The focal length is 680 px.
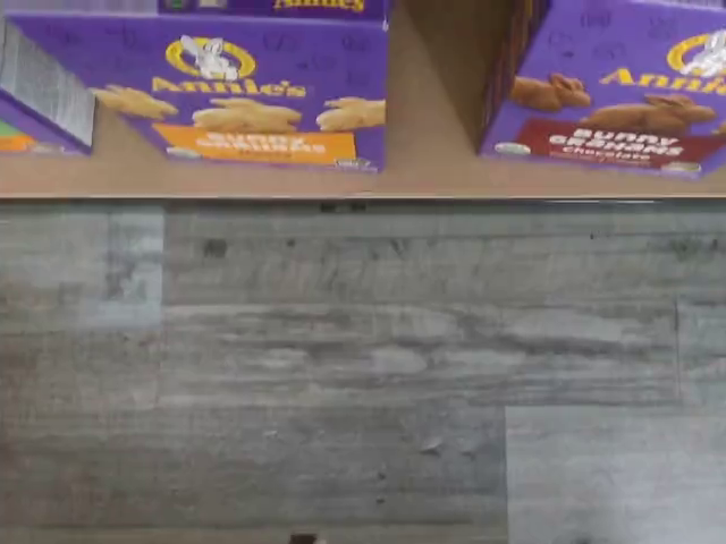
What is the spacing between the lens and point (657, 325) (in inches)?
19.39

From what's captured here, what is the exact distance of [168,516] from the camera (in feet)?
1.584

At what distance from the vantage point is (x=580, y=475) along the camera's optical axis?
0.483 m

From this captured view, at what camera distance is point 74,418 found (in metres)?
0.490

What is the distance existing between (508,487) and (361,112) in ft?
0.960

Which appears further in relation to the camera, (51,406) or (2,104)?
(51,406)

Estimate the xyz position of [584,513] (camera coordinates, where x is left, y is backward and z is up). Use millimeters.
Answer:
(-148, -481, -160)

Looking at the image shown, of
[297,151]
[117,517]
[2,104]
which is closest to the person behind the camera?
[2,104]

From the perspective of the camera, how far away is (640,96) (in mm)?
312

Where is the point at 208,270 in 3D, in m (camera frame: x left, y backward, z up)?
(0.120, -0.499, 0.010)

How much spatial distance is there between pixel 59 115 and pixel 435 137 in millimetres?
223

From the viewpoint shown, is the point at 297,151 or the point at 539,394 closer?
the point at 297,151

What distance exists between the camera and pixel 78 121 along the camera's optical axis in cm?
41.5

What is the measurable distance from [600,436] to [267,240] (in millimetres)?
277

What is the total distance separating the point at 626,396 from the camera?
488mm

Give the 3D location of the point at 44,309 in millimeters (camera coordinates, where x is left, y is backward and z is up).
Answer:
(237, -497, -19)

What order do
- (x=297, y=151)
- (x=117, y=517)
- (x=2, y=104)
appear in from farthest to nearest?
(x=117, y=517) > (x=297, y=151) > (x=2, y=104)

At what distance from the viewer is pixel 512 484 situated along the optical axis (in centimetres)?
48.3

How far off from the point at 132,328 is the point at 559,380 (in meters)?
0.309

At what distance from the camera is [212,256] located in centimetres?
50.0

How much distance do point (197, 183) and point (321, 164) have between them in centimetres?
8.3

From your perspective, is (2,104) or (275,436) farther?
(275,436)

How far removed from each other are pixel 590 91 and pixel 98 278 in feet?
1.186
